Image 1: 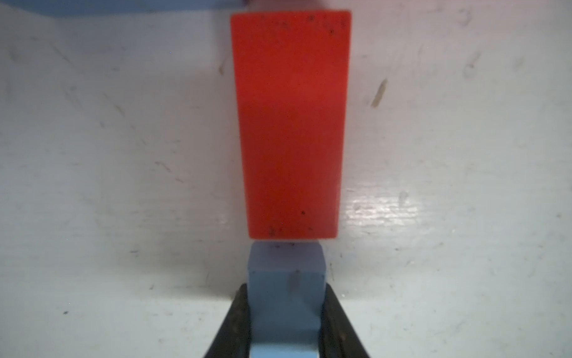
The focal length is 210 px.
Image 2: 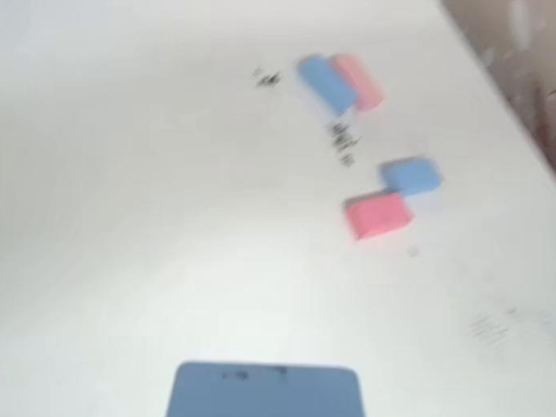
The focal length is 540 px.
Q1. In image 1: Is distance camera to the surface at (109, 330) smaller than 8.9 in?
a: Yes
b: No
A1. a

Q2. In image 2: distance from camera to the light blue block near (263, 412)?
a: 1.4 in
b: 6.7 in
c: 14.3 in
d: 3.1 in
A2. d

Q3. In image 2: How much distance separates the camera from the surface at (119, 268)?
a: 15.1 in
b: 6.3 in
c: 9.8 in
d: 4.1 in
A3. a

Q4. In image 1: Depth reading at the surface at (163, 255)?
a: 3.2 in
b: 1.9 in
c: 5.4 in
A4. a

